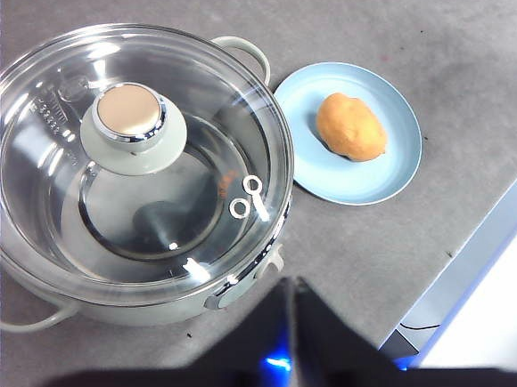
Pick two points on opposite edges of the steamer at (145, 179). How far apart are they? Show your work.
Actual size ≈ 25.9 cm
Edge pixels: (139, 24), (152, 324)
Apparent size = √((152 - 139)² + (324 - 24)²) = 300 px
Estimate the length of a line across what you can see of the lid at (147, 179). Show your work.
Actual size ≈ 25.7 cm
Edge pixels: (147, 25), (147, 325)
Apparent size = 325 - 25 = 300 px
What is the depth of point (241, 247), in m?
0.314
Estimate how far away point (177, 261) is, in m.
0.376
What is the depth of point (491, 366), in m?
0.454
